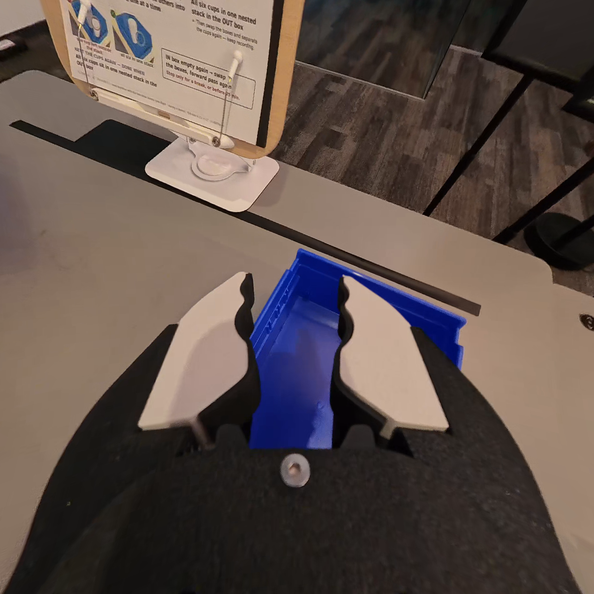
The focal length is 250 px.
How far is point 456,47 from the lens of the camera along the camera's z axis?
8.839ft

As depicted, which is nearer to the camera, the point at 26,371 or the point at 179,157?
the point at 26,371

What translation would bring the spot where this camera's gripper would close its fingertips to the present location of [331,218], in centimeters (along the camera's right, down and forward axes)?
(6.5, -13.8, 32.8)

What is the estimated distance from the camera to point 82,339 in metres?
0.34

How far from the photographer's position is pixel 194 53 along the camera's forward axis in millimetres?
288

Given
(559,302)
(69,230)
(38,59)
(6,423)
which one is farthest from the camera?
(38,59)

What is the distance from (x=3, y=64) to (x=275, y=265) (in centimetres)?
308.0

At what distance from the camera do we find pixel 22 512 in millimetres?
257

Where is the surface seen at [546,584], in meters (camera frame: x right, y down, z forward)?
(0.039, 0.045, 0.039)

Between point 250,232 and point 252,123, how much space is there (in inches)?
6.61

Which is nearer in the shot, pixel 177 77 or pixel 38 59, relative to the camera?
pixel 177 77

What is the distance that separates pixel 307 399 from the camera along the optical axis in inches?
12.84

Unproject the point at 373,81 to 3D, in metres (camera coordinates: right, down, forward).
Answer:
(0.679, -1.910, 2.209)

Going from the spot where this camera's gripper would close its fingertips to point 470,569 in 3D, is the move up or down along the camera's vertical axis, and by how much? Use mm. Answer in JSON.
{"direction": "down", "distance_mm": 51}

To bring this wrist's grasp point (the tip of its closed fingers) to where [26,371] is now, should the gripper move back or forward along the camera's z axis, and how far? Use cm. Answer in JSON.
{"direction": "forward", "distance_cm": 17.1}

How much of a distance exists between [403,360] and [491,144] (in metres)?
2.61

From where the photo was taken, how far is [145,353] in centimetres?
7.9

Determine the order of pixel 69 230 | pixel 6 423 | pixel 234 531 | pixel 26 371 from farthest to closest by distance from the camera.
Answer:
pixel 69 230
pixel 26 371
pixel 6 423
pixel 234 531

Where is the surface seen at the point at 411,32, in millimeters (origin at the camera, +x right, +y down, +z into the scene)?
(1275, -2936, 2771)

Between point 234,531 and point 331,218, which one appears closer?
point 234,531

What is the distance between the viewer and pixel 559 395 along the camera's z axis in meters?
0.38

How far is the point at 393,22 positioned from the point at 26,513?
178.14 inches

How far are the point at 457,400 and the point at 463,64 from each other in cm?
378.6

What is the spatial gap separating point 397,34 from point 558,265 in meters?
3.02

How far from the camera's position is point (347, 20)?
109.95 inches

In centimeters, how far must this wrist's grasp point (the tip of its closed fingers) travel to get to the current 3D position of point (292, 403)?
23.2

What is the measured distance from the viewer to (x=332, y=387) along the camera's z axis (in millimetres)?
76
